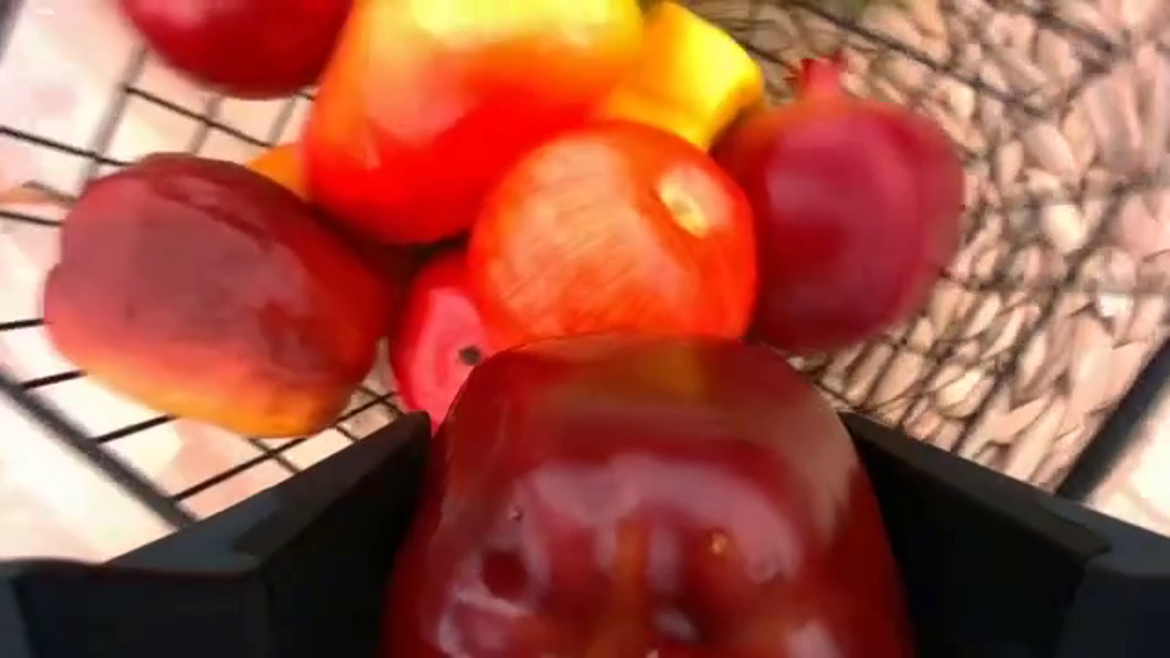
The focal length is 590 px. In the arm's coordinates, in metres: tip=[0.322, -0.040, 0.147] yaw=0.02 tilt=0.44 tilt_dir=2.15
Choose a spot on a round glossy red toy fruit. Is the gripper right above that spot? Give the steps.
Round glossy red toy fruit: pixel (615, 244)
Where the gripper would land: (637, 433)
Error right in the image ≈ -0.006 m
Error up in the image ≈ 0.037 m
Image right, in the arm's axes = (cos(yaw), sin(yaw)) = (cos(0.02), sin(0.02)) = (1.000, 0.020)
Image up, in the arm's axes = (-sin(yaw), cos(yaw)) = (-0.020, 1.000)
Move = error right × image right + error up × image up = -0.006 × (1.000, 0.020) + 0.037 × (-0.020, 1.000) = (-0.007, 0.037) m
New position = tip + move = (0.322, -0.040) + (-0.007, 0.037) = (0.315, -0.003) m
Distance to move = √((-0.007)² + 0.037²) = 0.038 m
Lined up (within 0.02 m)? 0.038 ≥ 0.02, so no
